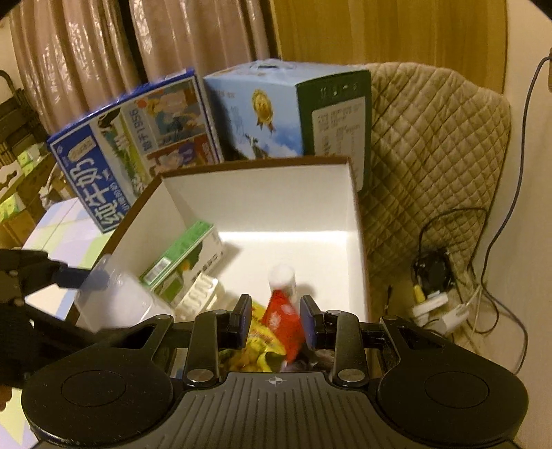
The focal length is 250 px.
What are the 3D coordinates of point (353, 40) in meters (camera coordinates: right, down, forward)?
(0.139, -0.355, 0.345)

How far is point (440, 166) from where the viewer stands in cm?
44.3

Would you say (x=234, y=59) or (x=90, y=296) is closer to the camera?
(x=90, y=296)

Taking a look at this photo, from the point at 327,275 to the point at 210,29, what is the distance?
4.308ft

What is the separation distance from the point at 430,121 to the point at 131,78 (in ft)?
4.668

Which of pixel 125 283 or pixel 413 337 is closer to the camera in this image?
pixel 413 337

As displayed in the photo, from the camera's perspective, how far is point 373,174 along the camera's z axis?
0.461 metres

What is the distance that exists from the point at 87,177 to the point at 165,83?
21.0cm

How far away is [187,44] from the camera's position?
0.966 metres

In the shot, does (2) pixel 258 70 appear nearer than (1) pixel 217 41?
Yes

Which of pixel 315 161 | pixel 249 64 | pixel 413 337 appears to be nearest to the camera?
pixel 413 337

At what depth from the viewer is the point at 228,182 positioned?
31.4 centimetres

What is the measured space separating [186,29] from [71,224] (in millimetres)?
1070

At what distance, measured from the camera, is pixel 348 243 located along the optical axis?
316 mm

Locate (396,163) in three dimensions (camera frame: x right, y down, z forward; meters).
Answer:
(0.231, -0.144, 0.439)

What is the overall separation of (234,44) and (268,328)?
128.2cm

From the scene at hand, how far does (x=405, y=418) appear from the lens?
40 millimetres

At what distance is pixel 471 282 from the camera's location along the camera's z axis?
1.904 ft

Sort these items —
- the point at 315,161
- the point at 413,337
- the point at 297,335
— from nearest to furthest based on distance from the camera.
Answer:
the point at 413,337 → the point at 297,335 → the point at 315,161

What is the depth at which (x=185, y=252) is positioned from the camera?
0.291 m

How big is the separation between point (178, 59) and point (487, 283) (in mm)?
1606

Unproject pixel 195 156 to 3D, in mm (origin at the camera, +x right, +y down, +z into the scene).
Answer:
(-136, -143, 414)

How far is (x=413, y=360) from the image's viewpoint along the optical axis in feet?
0.193
